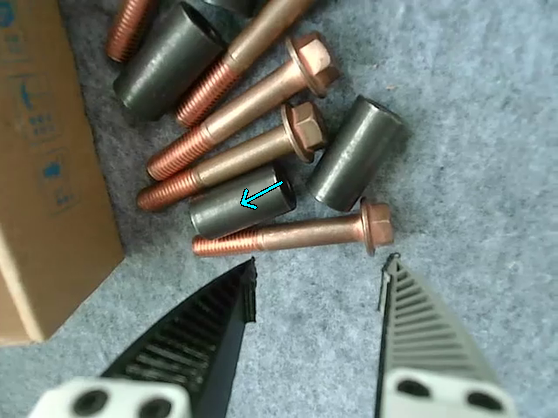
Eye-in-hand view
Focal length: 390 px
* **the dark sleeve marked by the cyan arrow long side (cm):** 3.7
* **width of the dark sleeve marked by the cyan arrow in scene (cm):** 1.7
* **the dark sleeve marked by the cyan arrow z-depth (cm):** 13.2
